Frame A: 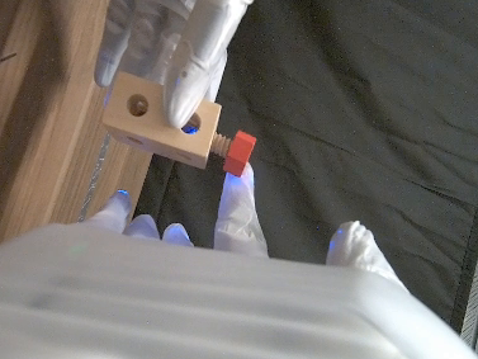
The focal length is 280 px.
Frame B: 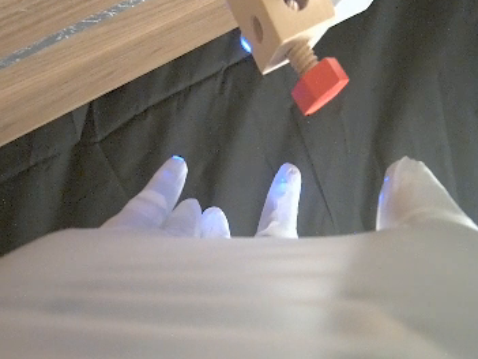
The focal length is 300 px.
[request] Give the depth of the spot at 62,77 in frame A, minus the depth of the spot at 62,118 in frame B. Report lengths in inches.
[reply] -12.1 in.
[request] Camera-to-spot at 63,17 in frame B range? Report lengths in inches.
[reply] 11.5 in.
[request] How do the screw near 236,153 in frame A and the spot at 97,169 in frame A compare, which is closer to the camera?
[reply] The screw near 236,153 in frame A.
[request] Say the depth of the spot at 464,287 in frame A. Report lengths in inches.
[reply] 28.4 in.
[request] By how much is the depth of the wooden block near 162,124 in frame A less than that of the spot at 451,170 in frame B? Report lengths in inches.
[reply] 25.5 in.
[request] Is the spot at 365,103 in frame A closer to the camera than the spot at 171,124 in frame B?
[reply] No.
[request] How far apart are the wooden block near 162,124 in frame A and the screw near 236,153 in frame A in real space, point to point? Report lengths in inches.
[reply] 1.8 in.
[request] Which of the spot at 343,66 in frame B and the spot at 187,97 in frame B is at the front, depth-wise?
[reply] The spot at 187,97 in frame B.
